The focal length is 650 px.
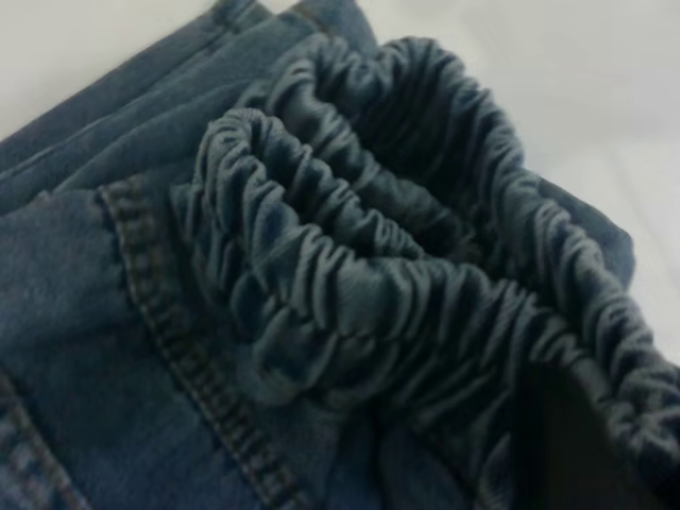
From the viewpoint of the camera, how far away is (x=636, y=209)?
27.9 cm

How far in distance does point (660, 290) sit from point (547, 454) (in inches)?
7.88

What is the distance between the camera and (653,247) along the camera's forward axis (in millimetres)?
275

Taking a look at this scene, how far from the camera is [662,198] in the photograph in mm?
287

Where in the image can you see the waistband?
(403, 266)

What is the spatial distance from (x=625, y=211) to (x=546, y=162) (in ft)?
0.133

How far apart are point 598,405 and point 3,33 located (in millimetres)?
205

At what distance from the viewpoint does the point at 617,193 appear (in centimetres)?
27.8

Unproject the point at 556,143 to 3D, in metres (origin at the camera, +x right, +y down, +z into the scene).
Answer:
(0.088, -0.050, 0.277)

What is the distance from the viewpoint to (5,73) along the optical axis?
0.206 m

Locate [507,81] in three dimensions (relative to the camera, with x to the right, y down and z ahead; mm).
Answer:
(68, -78, 279)

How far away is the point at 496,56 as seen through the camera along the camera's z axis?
0.926ft

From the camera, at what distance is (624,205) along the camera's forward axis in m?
0.278

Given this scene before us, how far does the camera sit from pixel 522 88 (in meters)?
0.281

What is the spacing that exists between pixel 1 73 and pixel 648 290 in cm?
24.9
